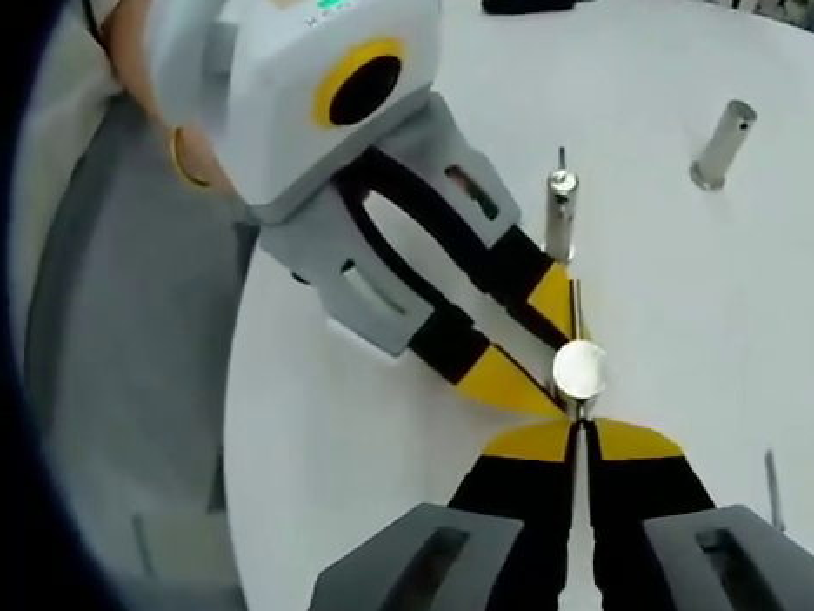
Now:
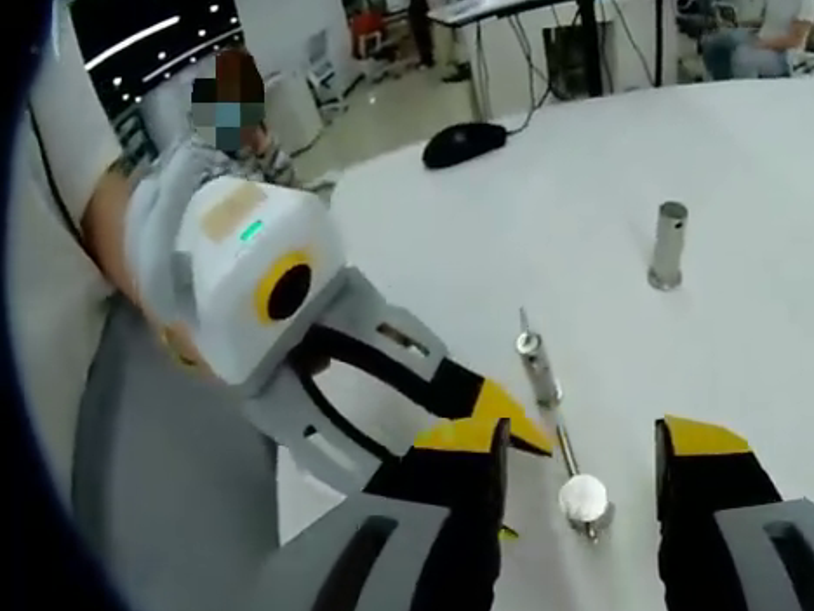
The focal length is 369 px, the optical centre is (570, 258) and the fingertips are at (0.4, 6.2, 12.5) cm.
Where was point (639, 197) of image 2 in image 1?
[699, 97]
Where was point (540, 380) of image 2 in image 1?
[562, 227]
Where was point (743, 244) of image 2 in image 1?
[789, 179]
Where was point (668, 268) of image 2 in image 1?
[713, 171]
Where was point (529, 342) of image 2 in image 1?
[564, 180]
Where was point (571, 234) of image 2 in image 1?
[622, 107]
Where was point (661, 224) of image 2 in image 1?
[723, 120]
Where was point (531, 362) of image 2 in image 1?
[559, 204]
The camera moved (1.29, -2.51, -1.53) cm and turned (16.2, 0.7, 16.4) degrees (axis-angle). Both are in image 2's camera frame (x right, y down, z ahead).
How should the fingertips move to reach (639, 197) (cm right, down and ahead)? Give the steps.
Match in image 1: (699, 97)
Lens distortion: too large to triangulate
Depth: about 34.4 cm
Right of the camera = (x - centre x) * depth / focal length = (639 - 570) * 34.4 / 369 = 6.4 cm
Down from the camera = (y - centre y) * depth / focal length = (197 - 258) * 34.4 / 369 = -5.7 cm
From the fingertips = (right, down, depth) - fingertips = (6.4, -5.7, 34.4) - (0.4, 6.2, 12.5) = (6.0, -11.9, 21.9) cm
Between the fingers? no
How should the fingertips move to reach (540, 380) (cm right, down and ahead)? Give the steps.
Match in image 1: (562, 227)
Lens distortion: too large to triangulate
Depth: about 18.6 cm
Right of the camera: about -1.6 cm
Down from the camera: about 6.4 cm
From the fingertips = (right, down, depth) - fingertips = (-1.6, 6.4, 18.6) - (0.4, 6.2, 12.5) = (-2.0, 0.2, 6.1) cm
Between the fingers? no
